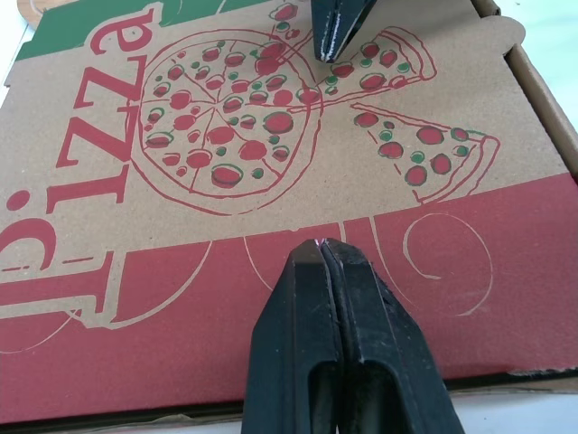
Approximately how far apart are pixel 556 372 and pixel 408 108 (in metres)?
0.084

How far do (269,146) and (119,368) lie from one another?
0.081 meters

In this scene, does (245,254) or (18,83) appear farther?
(18,83)

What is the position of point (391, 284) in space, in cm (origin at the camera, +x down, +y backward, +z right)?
(1.8, -9.3, 2.6)

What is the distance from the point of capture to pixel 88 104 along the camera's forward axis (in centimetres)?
15.4

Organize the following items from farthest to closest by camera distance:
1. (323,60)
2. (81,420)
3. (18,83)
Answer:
(18,83) > (323,60) > (81,420)

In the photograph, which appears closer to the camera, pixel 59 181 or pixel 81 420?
pixel 81 420

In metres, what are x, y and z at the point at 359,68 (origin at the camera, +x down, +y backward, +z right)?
(-0.055, -0.132, 0.026)

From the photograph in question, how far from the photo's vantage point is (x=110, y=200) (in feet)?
0.410

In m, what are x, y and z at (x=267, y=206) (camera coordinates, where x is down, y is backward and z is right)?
(-0.003, -0.113, -0.007)

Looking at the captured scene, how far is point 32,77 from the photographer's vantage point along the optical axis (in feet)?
0.559

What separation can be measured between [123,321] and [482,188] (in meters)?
0.109

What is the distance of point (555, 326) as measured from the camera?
80mm

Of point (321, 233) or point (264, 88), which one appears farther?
point (264, 88)

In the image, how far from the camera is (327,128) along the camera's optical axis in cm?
12.3

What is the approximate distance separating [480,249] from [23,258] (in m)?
0.142

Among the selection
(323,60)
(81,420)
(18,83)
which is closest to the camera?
(81,420)

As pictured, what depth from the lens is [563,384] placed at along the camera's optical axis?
0.271 ft

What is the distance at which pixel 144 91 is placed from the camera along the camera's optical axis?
15.2 cm

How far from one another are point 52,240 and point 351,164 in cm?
10.4

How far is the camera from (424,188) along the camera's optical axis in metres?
0.105

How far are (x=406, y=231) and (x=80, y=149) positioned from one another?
12.7 cm

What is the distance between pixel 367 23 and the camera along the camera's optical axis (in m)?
0.141
